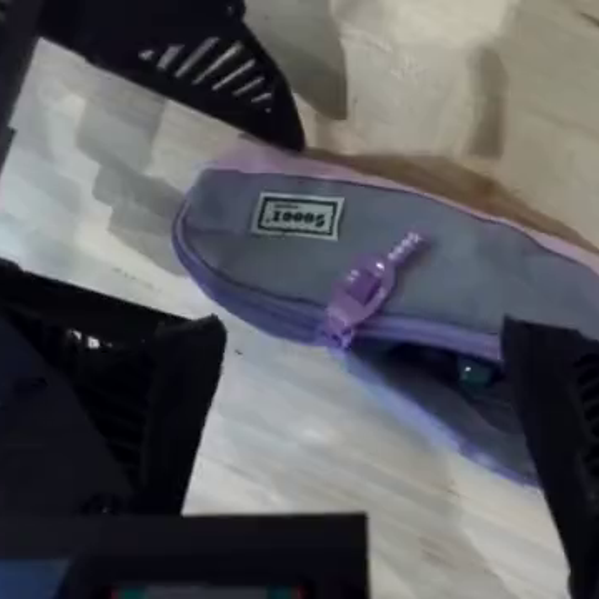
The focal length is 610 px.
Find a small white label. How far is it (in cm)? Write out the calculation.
Location: (290, 215)
Edge pixels: (254, 211), (339, 219)
Size in the image = √((339 − 254)² + (219 − 211)²) = 85 px
Actual size ≈ 3.8 cm
Distance from the camera = focal length × actual size / size in the image = 610 × 3.8 / 85 = 27.3 cm
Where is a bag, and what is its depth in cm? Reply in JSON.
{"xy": [378, 273], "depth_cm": 23.4}
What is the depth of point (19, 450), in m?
0.122
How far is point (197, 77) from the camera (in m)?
0.217
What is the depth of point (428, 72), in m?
0.280
